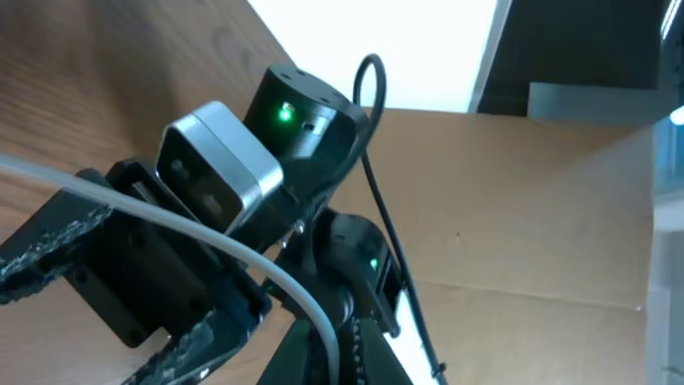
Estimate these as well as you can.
Seen from the camera, pixel [187, 304] lies at a depth of 19 cm.
Relative to the camera, pixel [300, 327] sits at a depth of 9 cm.
From the look of it, pixel [531, 7] is 119 cm from the camera.
Pixel [217, 27] and pixel [258, 209] differ in depth, and the closer of them is pixel [258, 209].
Measured point to point, pixel [531, 7] and pixel [482, 166] are 51 cm apart.
Measured in 3D, the distance from pixel [187, 304] to pixel [217, 27] is 47 cm.
The depth of pixel [178, 32] is 49 cm.
The direct distance between pixel [300, 327] and pixel [178, 32] works out to 49 cm.
